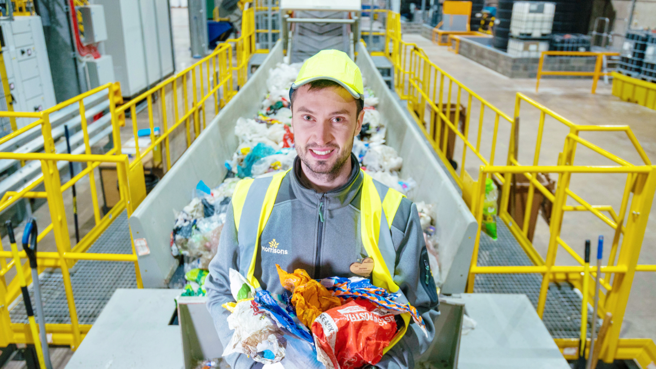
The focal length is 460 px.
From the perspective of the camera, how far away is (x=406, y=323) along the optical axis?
167 cm

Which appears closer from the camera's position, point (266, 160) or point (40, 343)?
point (40, 343)

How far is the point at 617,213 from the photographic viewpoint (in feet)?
20.1

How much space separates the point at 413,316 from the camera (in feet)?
5.36

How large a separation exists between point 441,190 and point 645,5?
14083 millimetres

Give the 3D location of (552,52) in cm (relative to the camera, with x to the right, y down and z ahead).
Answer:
(633, -371, 1307)

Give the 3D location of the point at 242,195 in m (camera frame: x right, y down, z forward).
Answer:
(-0.33, 0.04, 1.79)

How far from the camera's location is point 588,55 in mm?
14047

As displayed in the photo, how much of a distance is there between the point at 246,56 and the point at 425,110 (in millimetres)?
4249

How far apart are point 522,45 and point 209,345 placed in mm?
14509

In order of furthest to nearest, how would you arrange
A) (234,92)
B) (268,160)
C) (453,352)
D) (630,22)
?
(630,22), (234,92), (268,160), (453,352)

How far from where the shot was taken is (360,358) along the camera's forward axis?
5.18 ft

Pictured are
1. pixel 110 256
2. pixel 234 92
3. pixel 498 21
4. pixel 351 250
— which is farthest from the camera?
pixel 498 21

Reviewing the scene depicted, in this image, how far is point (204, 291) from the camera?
3027 millimetres

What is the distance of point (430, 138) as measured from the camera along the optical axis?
6355mm

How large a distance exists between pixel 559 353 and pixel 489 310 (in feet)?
1.49

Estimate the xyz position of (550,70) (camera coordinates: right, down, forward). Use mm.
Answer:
(6864, -3498, 14297)

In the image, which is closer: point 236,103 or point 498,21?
point 236,103

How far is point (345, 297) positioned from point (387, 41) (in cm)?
1033

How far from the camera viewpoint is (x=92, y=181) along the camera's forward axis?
3777 millimetres

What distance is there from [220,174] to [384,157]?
1.90 m

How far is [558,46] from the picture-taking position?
13898 millimetres

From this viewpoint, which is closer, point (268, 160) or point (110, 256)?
point (110, 256)
